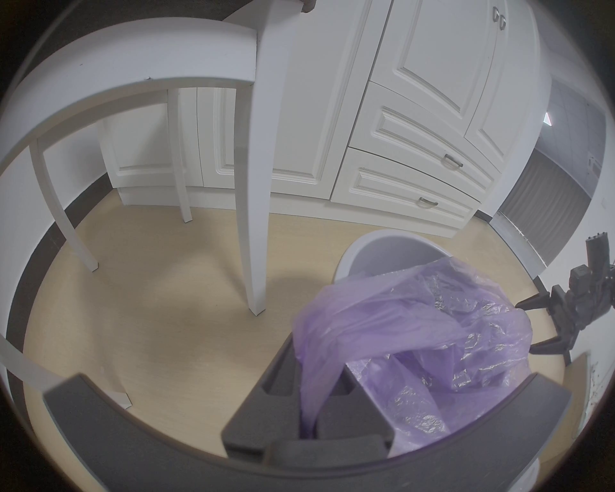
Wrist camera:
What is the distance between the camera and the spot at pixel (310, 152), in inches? Approx. 16.3 inches.
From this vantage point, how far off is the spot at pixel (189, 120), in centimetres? Approx. 29.9 centimetres.
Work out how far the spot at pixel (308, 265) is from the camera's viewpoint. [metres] Approx. 0.437 metres.
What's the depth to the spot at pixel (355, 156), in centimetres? Approx. 42.7 centimetres.
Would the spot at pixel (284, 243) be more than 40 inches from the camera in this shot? No.
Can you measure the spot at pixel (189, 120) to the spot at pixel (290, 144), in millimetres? Approx. 274 millimetres.
